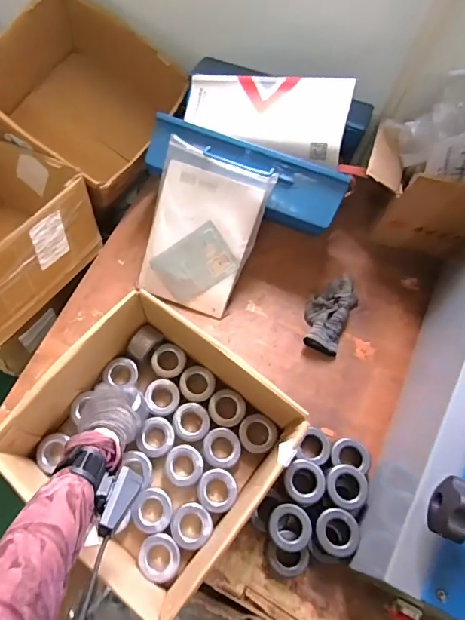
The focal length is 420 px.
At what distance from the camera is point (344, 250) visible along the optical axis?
857 mm

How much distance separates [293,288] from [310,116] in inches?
12.04

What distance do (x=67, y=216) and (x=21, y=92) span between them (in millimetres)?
358

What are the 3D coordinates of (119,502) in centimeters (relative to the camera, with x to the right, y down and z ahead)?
(-12.4, 20.8, 44.5)

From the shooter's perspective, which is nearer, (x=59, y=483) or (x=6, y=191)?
(x=59, y=483)

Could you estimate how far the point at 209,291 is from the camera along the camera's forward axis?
0.79 m

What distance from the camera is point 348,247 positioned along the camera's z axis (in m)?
0.86

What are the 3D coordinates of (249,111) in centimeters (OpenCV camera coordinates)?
(2.7, -34.8, 73.5)

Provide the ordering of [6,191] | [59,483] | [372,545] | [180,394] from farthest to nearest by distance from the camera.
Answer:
1. [6,191]
2. [180,394]
3. [372,545]
4. [59,483]

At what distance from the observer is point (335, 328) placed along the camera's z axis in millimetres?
785

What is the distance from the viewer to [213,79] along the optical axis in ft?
2.52

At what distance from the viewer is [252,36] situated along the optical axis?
2.522 feet

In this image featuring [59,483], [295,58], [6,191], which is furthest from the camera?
[6,191]

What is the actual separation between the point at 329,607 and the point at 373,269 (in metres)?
0.56

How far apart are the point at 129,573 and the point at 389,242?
70.4 centimetres

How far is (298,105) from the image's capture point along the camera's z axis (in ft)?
2.35

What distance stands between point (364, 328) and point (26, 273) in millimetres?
613

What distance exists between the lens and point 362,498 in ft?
2.10

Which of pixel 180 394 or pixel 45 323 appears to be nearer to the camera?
pixel 180 394

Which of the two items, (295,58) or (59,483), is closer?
(59,483)

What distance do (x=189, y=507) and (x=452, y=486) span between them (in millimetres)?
354

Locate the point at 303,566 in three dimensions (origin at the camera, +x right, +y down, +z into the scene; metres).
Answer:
(0.100, 0.374, 0.636)

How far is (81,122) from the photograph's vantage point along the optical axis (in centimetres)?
89.3
